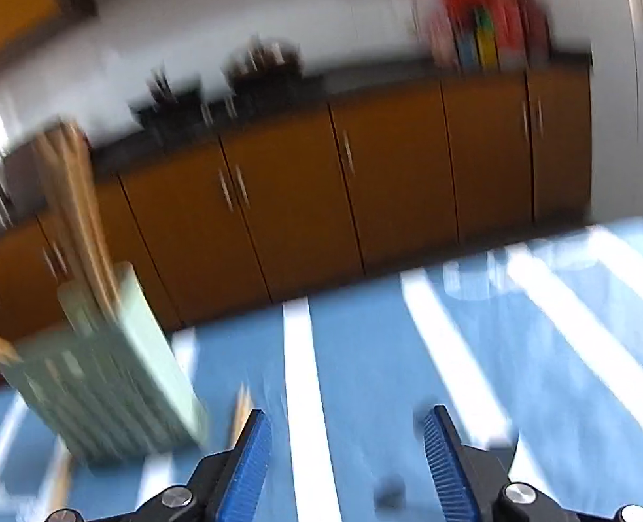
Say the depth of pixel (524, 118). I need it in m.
roughly 1.420 m
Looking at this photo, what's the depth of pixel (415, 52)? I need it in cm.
roughly 179.1 cm
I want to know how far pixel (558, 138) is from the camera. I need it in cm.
roughly 147.1 cm
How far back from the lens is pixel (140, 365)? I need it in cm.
roughly 25.4 cm
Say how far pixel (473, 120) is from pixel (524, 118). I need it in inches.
roughly 9.5 in
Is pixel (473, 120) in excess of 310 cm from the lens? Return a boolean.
false
